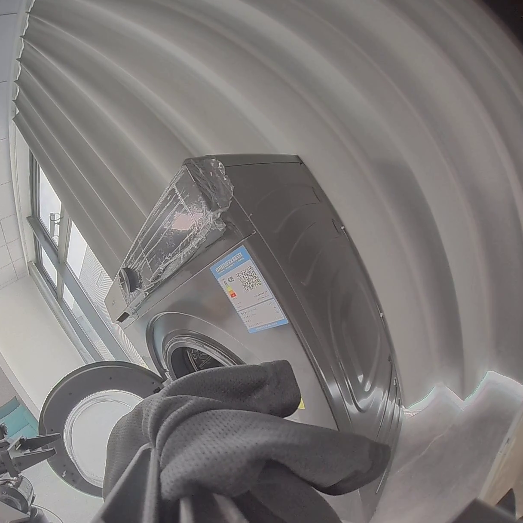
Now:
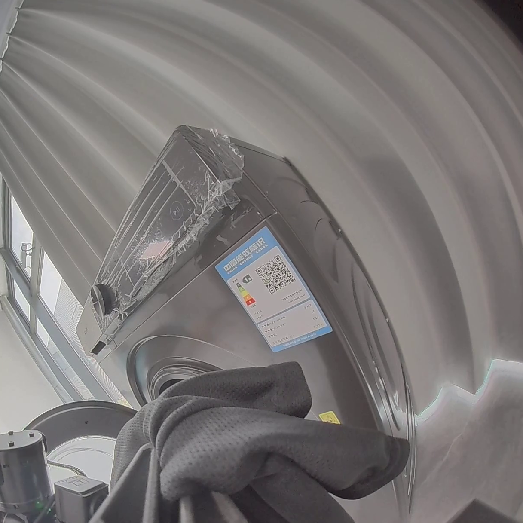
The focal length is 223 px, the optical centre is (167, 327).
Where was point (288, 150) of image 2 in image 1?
[300, 149]
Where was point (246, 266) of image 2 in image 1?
[230, 270]
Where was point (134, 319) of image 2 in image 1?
[154, 297]
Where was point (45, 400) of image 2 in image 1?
[69, 361]
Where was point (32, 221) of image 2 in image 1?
[60, 193]
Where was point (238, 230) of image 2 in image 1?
[224, 245]
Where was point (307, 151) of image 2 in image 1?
[319, 149]
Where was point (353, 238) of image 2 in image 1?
[356, 236]
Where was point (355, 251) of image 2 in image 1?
[356, 248]
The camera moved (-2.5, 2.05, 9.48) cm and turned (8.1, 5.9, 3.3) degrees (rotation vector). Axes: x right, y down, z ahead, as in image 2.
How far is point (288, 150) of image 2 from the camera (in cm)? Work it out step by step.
Same point in image 1: (300, 149)
Lens distortion: too large to triangulate
Estimated depth ≈ 38.7 cm
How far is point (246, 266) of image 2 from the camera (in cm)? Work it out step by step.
Same point in image 1: (230, 270)
Lens distortion: small
Without the rotation = (230, 270) rotated by (-8.1, -5.9, -3.3) degrees = (202, 301)
Disparity in x = 202 - 246 = -44 px
Pixels from centre = 202 - 167 = 35 px
Depth = (focal length * move right - pixels from centre * move ahead) / disparity = (223 * (-2.5) - 35 * 9.48) / (-44) = (-557.5 - 331.8) / (-44) = -889.3 / (-44) = 20.2 cm
